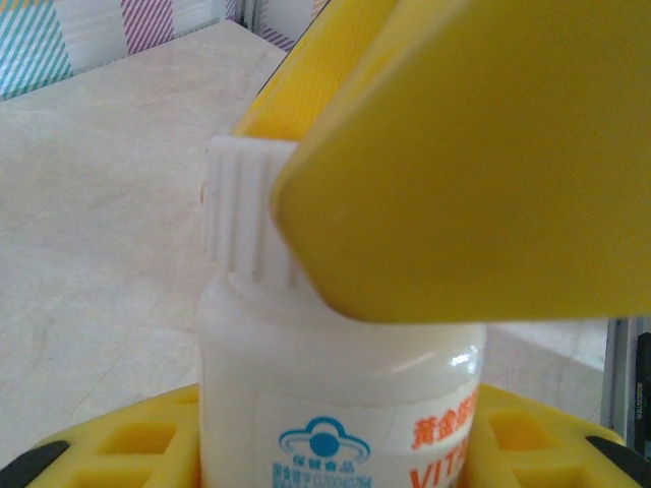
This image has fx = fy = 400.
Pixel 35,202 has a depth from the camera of 37.2cm.
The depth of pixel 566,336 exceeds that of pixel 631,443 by 6.4cm.
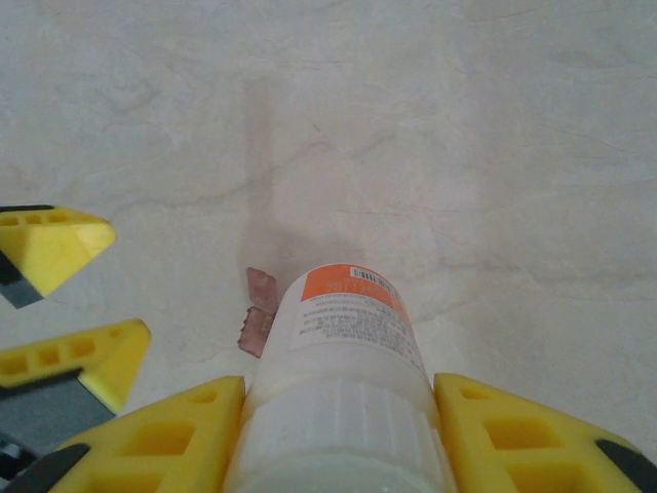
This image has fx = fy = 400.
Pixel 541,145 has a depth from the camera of 28.1cm.
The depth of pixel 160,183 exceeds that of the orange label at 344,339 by 32.8cm.
